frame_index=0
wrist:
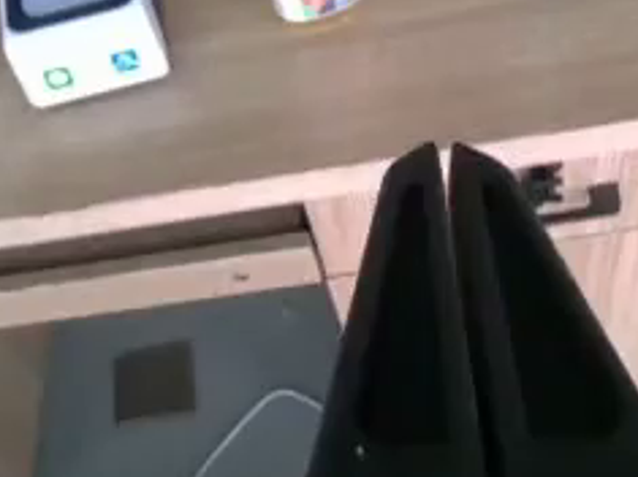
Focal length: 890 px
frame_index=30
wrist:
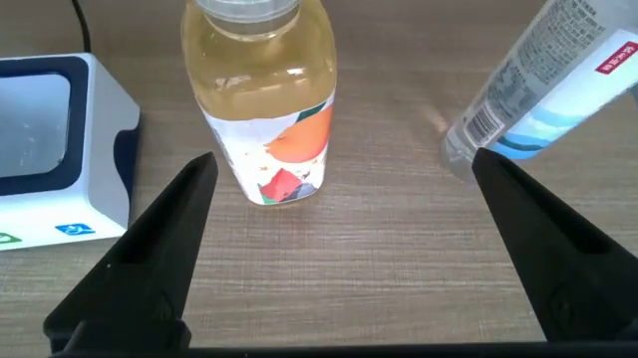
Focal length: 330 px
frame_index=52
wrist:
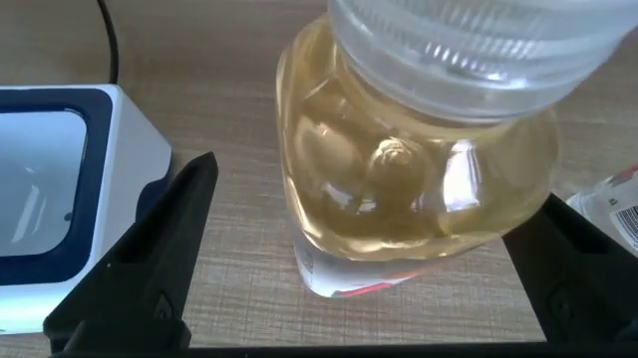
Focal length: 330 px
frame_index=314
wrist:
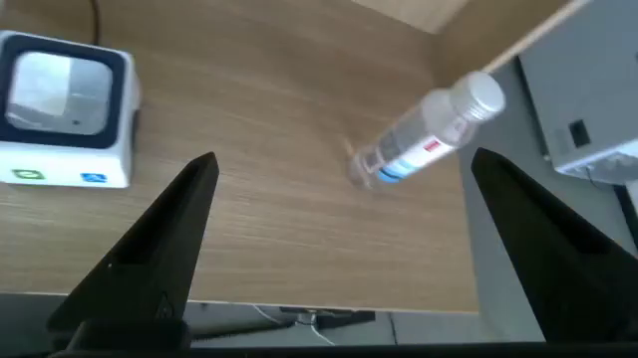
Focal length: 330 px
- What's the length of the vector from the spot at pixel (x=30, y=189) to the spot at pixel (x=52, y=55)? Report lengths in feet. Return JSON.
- {"answer_ft": 0.3}
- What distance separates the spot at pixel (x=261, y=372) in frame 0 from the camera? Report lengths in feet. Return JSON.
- {"answer_ft": 4.2}
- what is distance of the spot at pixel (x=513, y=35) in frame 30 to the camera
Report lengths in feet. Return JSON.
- {"answer_ft": 1.1}
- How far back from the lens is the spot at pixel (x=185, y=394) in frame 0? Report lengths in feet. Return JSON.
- {"answer_ft": 4.2}
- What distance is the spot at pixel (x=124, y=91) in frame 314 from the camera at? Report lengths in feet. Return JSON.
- {"answer_ft": 0.8}
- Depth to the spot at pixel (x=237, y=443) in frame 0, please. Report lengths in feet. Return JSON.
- {"answer_ft": 4.1}
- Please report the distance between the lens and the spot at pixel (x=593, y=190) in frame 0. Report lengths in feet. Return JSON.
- {"answer_ft": 2.0}
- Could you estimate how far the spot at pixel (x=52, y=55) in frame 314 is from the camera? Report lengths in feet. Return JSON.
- {"answer_ft": 0.7}
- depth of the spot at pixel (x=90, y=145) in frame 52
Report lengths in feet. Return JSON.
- {"answer_ft": 0.5}
